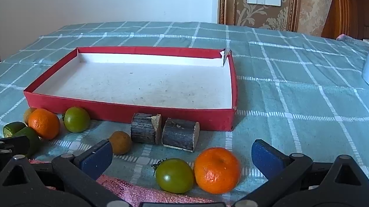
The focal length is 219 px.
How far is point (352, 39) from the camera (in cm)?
87.2
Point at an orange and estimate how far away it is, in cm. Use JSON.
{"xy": [217, 170], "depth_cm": 17.4}
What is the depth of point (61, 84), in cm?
35.4
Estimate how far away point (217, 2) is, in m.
0.868
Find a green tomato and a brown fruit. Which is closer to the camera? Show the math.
Green tomato: pixel (174, 175), depth ~ 17.4 cm
Brown fruit: pixel (120, 142), depth ~ 21.9 cm
Depths: 17.4 < 21.9
Closer: green tomato
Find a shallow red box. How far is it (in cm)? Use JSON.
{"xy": [129, 110], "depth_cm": 25.3}
